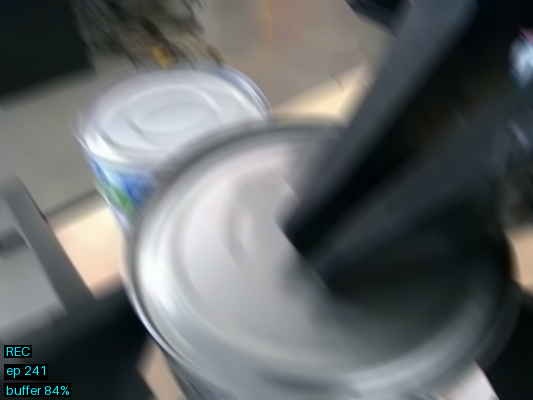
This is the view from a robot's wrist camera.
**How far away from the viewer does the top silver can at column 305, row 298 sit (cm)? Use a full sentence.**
In camera coordinates, the top silver can at column 305, row 298 has a depth of 7.7 cm.

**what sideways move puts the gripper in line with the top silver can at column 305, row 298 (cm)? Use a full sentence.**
Measured left/right from the fingertips, the top silver can at column 305, row 298 sits 0.4 cm to the left.

